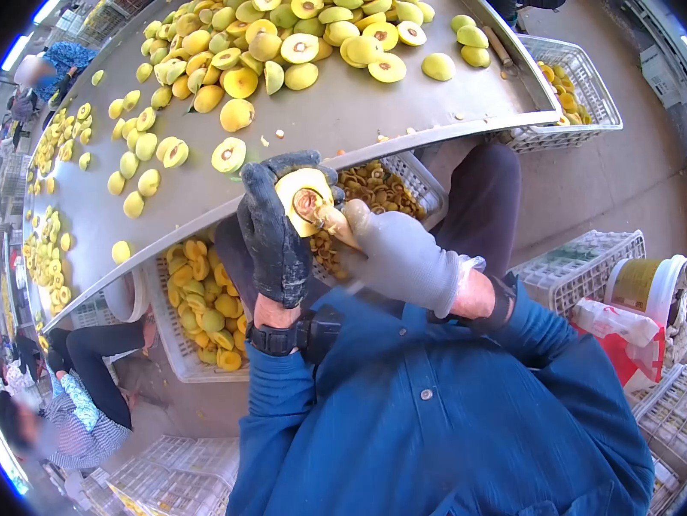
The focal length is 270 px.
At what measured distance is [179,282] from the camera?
61.4 centimetres

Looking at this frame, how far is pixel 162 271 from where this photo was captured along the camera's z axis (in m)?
0.70

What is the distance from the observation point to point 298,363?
0.29 metres

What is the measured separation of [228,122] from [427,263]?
1.427 feet

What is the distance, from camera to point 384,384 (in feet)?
0.84

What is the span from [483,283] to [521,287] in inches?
2.20

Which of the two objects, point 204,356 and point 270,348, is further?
point 204,356

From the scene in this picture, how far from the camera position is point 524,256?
792mm

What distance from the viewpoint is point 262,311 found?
0.822 ft

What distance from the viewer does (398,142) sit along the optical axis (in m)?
0.36

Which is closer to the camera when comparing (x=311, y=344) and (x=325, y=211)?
(x=325, y=211)

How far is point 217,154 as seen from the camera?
41.3 centimetres

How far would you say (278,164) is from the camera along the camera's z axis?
8.78 inches

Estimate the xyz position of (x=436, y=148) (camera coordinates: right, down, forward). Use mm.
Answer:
(198, -237, 513)

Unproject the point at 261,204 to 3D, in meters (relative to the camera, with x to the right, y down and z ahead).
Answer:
(-0.065, -0.042, 0.200)

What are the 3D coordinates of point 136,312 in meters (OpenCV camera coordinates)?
(-0.694, 0.173, 0.668)

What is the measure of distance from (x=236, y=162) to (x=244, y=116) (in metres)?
0.10

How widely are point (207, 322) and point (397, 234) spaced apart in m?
0.62

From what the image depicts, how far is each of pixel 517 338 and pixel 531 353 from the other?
0.111 ft

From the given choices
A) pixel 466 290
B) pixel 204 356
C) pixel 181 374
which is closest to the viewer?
pixel 466 290

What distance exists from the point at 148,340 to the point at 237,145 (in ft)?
3.16

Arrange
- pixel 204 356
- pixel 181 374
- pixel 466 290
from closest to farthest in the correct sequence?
pixel 466 290 < pixel 181 374 < pixel 204 356
